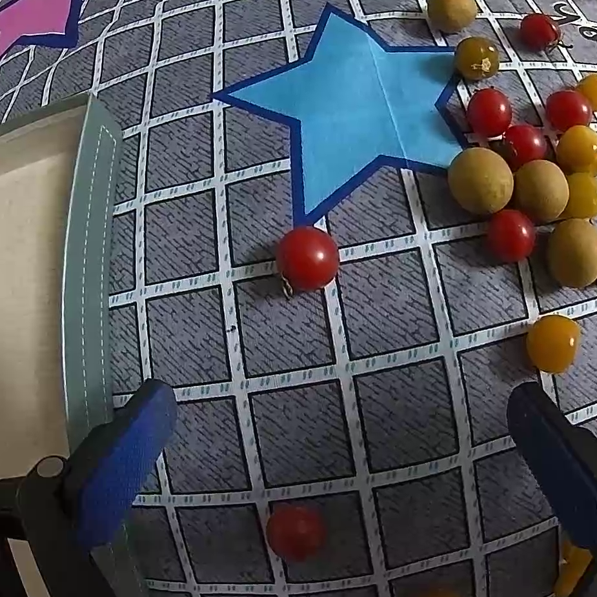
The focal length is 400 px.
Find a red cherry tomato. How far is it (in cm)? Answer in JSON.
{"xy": [308, 254], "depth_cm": 13.4}
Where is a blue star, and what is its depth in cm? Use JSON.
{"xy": [362, 102], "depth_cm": 17.1}
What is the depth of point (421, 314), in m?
0.15
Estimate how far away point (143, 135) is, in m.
0.17
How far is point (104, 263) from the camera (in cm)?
14.9
